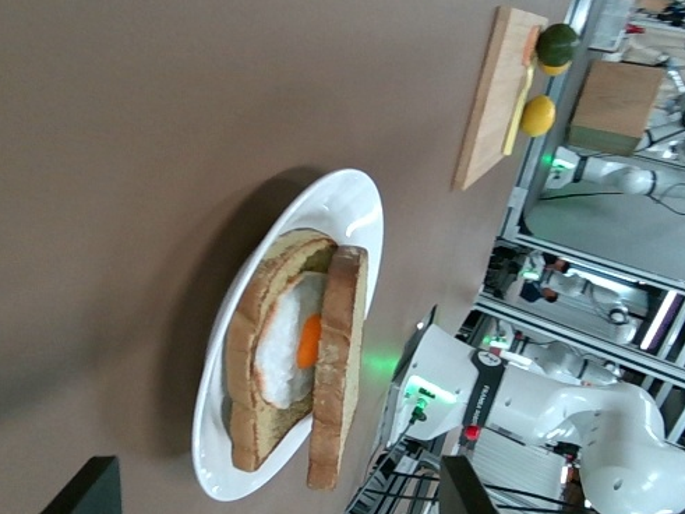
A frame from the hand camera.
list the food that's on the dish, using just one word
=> sandwich
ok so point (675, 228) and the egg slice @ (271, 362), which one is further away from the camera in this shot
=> point (675, 228)
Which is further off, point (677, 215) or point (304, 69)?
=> point (677, 215)
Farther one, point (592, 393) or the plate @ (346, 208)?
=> point (592, 393)
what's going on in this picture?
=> an egg sandwich sits on a white oval plate on a brown table, with a wooden board, some produce and white robot arms in the background.
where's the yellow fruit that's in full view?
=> it's next to the wooden cutting board.
